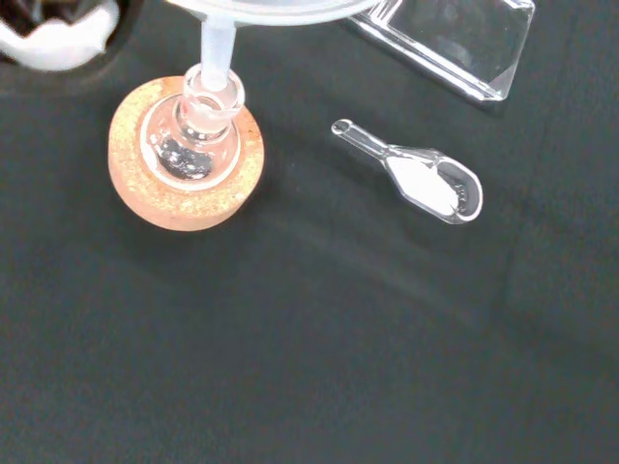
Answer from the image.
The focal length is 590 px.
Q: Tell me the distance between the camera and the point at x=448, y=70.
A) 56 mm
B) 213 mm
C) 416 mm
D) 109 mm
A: C
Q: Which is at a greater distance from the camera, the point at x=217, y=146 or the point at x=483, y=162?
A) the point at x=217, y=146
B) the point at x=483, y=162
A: B
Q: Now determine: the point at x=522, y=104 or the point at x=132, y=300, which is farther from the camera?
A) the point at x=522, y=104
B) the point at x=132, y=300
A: A
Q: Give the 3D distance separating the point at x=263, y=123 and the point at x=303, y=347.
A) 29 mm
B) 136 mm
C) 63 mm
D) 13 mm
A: B
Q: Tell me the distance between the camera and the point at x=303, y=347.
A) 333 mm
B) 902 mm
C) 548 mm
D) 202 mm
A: A
